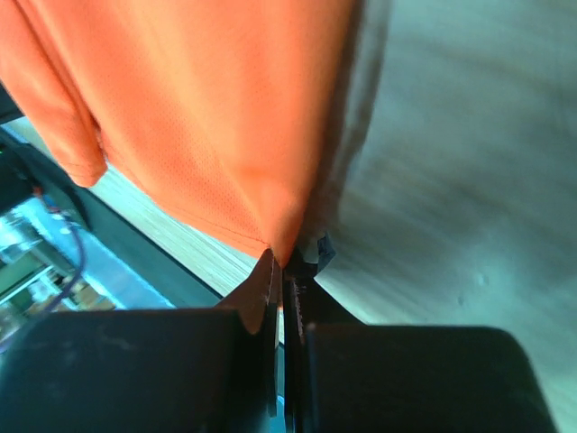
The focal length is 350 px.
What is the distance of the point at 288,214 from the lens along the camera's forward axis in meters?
0.117

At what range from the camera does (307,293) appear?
0.318 ft

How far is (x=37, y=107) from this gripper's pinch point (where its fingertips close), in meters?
0.134

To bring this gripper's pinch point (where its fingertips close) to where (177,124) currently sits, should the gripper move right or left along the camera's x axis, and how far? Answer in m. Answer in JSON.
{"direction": "left", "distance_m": 0.039}

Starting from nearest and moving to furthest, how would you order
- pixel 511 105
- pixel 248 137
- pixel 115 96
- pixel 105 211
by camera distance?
pixel 511 105 → pixel 248 137 → pixel 115 96 → pixel 105 211

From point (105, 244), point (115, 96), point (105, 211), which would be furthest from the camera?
point (105, 244)

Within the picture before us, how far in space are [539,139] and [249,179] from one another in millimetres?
81

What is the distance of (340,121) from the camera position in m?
0.091

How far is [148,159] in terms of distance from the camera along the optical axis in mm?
150

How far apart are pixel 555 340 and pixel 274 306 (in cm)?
7.4

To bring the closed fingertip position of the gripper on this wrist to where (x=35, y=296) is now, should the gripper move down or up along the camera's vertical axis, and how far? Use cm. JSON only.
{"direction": "down", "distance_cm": 57.0}

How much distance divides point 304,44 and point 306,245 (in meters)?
0.078

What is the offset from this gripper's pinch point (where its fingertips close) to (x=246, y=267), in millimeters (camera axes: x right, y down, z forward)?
(-20, 10, 41)

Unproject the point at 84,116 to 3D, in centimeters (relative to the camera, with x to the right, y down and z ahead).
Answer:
(-9.5, -4.6, 16.1)

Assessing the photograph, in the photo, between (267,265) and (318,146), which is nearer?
(318,146)

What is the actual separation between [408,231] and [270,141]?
0.155 feet

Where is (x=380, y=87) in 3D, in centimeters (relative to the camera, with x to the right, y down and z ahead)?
(2.0, -2.8, 7.8)

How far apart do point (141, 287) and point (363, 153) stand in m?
0.377

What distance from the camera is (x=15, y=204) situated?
35.8 centimetres

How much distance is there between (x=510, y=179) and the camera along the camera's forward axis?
2.86 inches

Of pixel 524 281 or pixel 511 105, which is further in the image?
pixel 524 281

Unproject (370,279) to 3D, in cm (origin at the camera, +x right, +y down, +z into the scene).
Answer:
(2.9, 2.2, 12.6)

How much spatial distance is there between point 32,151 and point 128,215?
153mm

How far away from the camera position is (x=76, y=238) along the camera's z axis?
1.410ft

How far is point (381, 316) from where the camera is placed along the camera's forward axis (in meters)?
0.137

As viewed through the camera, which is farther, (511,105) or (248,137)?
(248,137)

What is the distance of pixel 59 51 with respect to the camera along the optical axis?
0.138 metres
